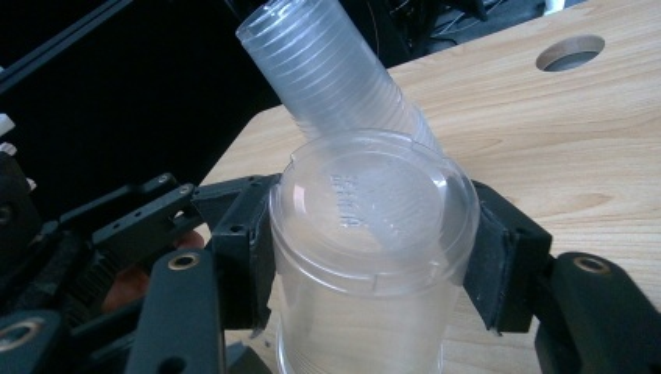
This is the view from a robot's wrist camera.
> distance from camera to the spot at pixel x=111, y=39? Report lengths in mm. Number only.
916
> Can you tell how far the spot at pixel x=312, y=33 is from the camera? Report lengths in mm. Number only.
153
> please estimate depth for the spot at pixel x=278, y=162
Report lengths in mm. Number only.
488
> The spot at pixel x=484, y=102 is it farther from camera than the spot at pixel x=399, y=248?
Yes
> What is the depth value of the spot at pixel x=515, y=92? Report lengths in mm. Number only.
304
> What's the camera depth reading for the spot at pixel x=599, y=222? Report lengths in mm. Number only.
191
